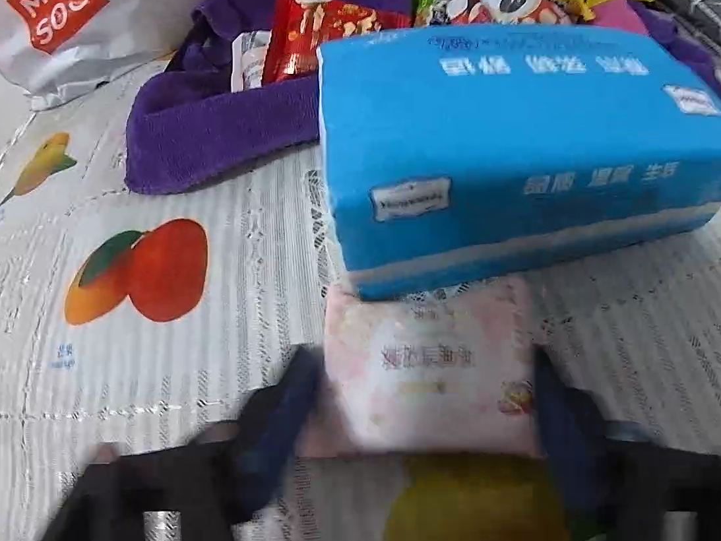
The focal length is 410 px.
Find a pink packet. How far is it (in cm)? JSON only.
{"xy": [427, 379], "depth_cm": 10.3}
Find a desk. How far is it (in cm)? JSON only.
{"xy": [196, 385], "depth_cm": 11.7}
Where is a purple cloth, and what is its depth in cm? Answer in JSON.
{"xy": [216, 134], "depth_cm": 15.6}
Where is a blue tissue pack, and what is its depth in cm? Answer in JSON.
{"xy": [513, 148], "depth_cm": 9.8}
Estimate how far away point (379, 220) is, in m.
0.098
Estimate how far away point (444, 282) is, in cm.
13.1
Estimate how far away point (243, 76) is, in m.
0.184
